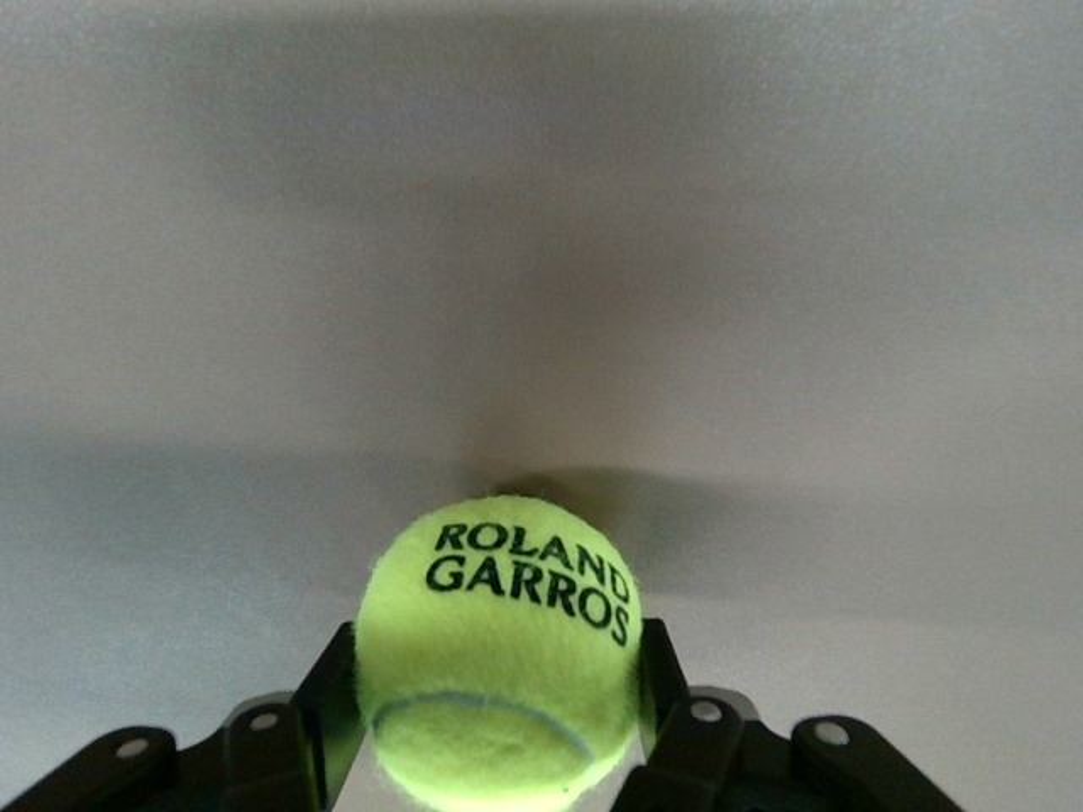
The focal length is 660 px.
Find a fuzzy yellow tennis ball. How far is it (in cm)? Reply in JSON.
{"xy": [498, 626], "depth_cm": 11.7}
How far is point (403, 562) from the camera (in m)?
0.13
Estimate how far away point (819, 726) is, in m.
0.10
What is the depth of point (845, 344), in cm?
13.5
